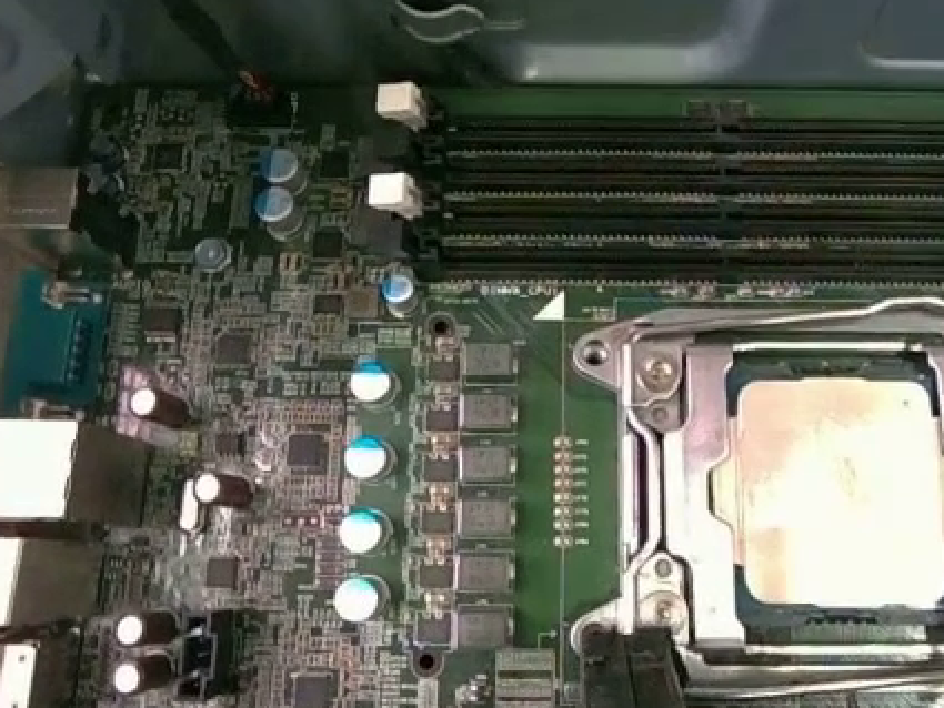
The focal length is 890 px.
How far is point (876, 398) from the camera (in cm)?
17.3
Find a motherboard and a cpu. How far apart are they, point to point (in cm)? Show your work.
Motherboard: at (265, 447), depth ≈ 17.8 cm
Cpu: at (842, 496), depth ≈ 16.8 cm
Gap across the image ≈ 11.4 cm
Depth gap = 17.8 − 16.8 = 1.0 cm
Total distance = √(gap across the image² + depth gap²) = √(11.4² + 1.0²) = 11.4 cm
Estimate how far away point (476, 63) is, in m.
0.197
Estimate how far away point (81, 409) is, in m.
0.177
